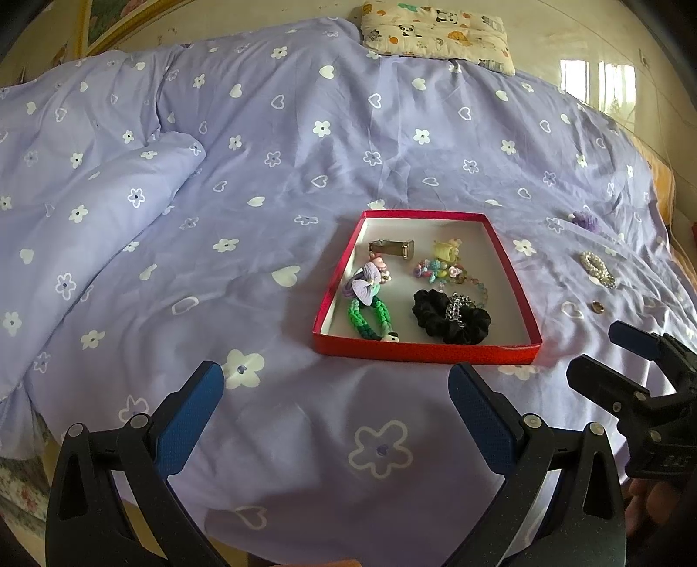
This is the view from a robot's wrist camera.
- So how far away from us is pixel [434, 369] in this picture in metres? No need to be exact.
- Close to 0.20 m.
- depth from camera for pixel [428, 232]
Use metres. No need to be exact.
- 0.41 m.
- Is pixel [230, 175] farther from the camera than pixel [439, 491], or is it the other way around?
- Pixel [230, 175] is the more distant one.
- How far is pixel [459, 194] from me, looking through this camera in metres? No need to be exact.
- I'd say 0.49 m.
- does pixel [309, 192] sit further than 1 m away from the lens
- No.
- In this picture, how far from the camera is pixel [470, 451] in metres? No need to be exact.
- It's roughly 0.13 m from the lens.
